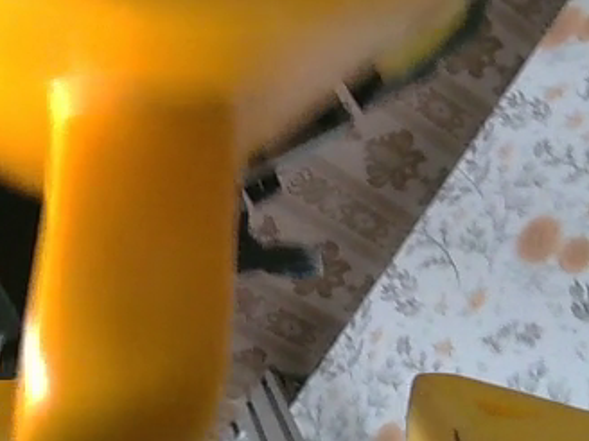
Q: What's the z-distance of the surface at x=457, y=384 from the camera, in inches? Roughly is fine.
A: Maybe 4in.
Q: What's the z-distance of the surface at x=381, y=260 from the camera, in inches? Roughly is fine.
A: Maybe 31in.
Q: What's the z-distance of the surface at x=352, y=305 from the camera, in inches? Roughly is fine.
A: Maybe 31in.
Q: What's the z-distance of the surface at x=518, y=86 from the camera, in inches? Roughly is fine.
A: Maybe 26in.
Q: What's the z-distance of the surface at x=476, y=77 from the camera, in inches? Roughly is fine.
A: Maybe 29in.
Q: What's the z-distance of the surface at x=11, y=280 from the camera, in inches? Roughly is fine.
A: Maybe 4in.
